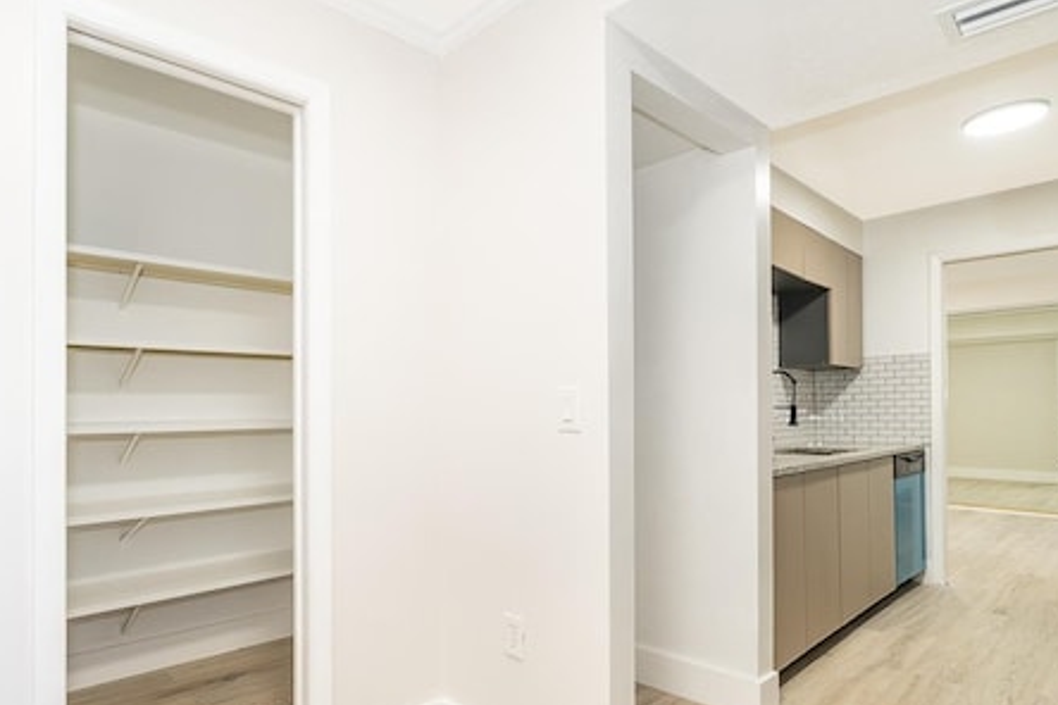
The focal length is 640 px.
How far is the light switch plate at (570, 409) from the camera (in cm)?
188.5
